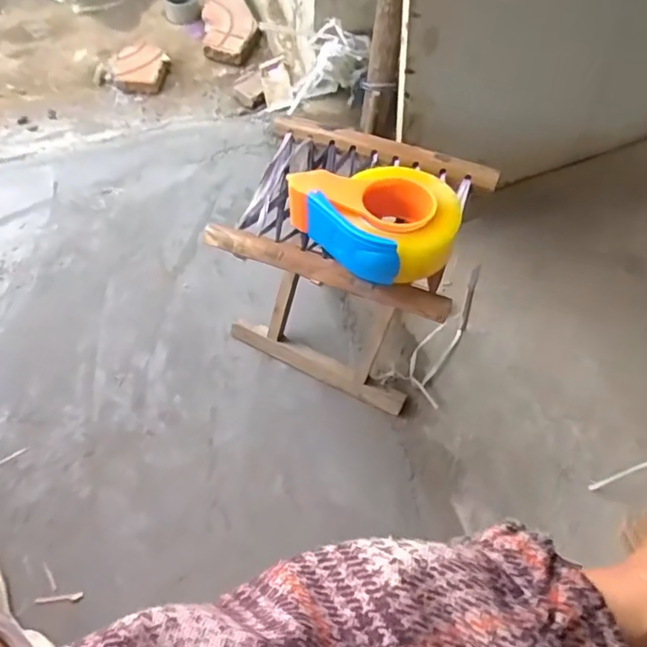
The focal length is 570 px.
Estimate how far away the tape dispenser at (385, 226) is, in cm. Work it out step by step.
Endpoints: (289, 221), (461, 221)
Real span ≈ 18.3 cm
Span in the image = 461 - 289 = 172 px
Distance from the camera = focal length * real span / span in the image = 570 * 18.3 / 172 = 60.6 cm
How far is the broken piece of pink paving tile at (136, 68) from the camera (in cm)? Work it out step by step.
Endpoints: (109, 67), (170, 67)
Real span ≈ 13.1 cm
Span in the image = 170 - 109 = 61 px
Distance from the camera = focal length * real span / span in the image = 570 * 13.1 / 61 = 122.4 cm
